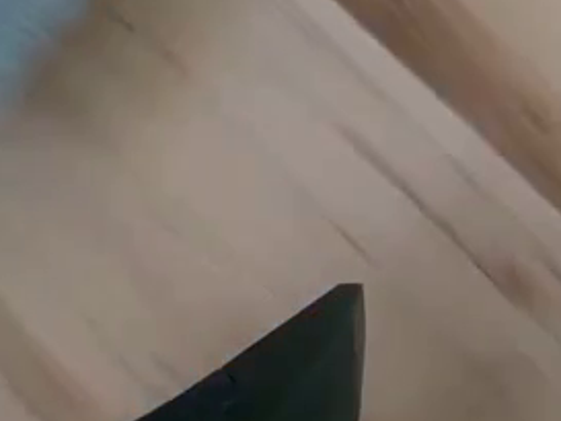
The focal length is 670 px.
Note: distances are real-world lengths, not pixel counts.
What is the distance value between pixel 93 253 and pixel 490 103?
0.273 ft

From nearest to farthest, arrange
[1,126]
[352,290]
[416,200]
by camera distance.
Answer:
1. [352,290]
2. [416,200]
3. [1,126]

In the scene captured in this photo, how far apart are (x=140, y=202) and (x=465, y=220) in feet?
0.210

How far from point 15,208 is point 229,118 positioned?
0.154 ft

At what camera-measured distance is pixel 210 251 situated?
5.32 inches

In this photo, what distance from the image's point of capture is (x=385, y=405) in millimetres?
124

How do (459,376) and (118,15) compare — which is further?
(118,15)

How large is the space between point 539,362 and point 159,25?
3.93 inches

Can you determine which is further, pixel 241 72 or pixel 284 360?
pixel 241 72

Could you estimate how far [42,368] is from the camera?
14.3 cm

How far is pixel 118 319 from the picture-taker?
0.458 ft

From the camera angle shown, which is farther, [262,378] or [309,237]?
[309,237]

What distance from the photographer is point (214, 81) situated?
0.137 metres

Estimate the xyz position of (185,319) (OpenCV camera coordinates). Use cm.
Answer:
(-1.7, 2.1, 13.6)

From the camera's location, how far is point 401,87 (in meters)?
0.127

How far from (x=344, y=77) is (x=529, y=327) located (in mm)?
60

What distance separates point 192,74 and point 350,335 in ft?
0.233

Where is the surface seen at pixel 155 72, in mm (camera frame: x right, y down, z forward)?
(-24, -28, 141)

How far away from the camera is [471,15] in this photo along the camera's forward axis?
124 mm

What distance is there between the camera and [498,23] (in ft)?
0.401

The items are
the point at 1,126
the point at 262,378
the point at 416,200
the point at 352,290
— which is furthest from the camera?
the point at 1,126

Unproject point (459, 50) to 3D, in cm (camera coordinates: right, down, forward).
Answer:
(3.4, -3.1, 12.4)

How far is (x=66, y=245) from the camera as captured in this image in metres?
0.143
